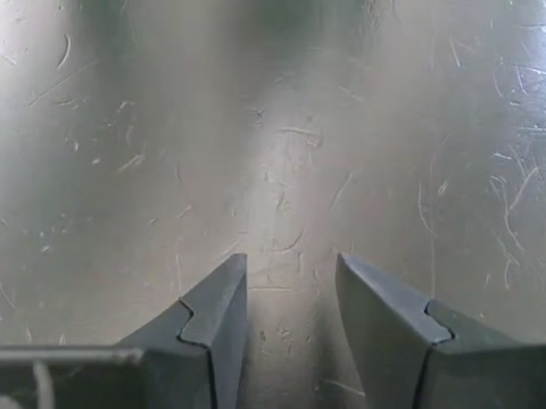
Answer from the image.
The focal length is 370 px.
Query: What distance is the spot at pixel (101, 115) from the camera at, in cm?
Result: It's about 15.0 cm away.
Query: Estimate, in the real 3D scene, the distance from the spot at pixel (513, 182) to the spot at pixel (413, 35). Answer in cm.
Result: approx 8.3 cm
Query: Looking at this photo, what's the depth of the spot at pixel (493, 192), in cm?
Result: The depth is 14.1 cm.
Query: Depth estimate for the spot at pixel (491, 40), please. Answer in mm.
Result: The depth is 177 mm.
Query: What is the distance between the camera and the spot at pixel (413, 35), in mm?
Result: Maybe 177 mm.
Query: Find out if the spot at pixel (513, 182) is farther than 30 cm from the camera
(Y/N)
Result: N
